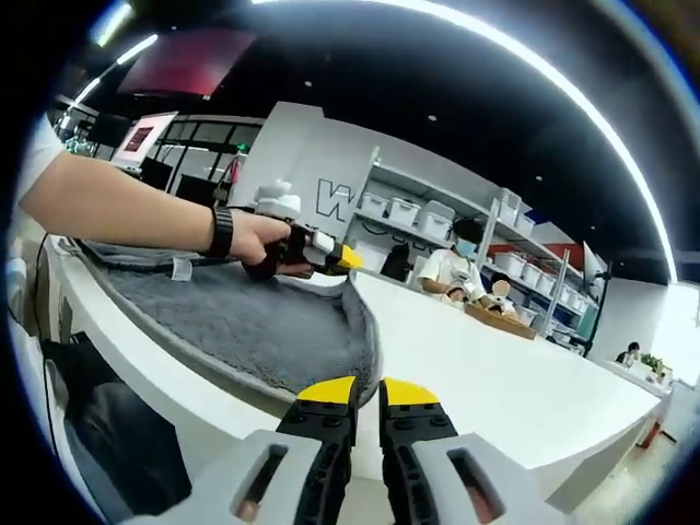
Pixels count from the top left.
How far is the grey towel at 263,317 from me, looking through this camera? About 0.20 metres.
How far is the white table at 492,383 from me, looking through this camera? About 0.23 metres.
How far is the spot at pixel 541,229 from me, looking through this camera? About 3.01 metres.
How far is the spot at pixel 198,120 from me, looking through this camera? About 2.96 metres.
